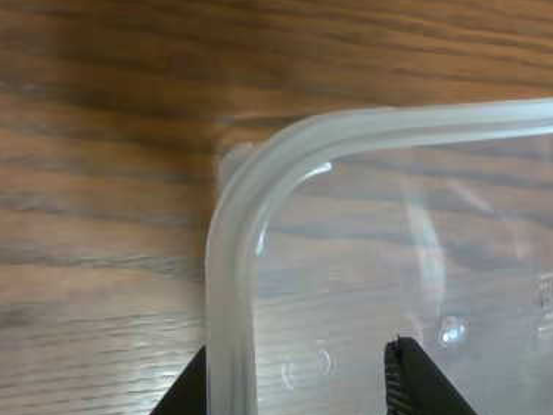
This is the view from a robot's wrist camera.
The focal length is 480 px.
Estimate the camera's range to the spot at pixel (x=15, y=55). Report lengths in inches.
5

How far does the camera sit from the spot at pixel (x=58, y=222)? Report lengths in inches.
6

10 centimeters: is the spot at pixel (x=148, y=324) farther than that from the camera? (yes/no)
Yes.

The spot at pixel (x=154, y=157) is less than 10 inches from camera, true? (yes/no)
Yes.

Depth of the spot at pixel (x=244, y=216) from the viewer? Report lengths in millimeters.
162

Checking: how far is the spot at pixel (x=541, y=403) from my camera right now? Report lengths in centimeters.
21

